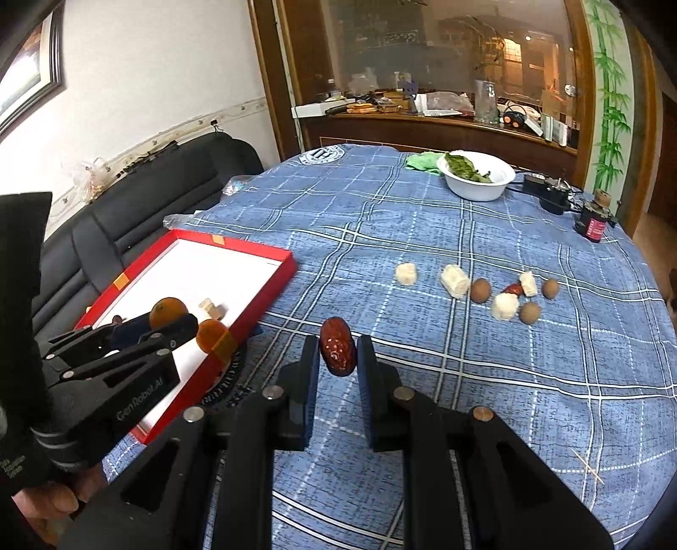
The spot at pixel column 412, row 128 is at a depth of 74 cm.
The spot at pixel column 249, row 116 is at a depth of 133 cm.
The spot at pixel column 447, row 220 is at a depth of 33 cm.
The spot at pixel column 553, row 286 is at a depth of 21 cm.
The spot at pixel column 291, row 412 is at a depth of 7 cm.
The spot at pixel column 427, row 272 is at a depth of 28 cm.
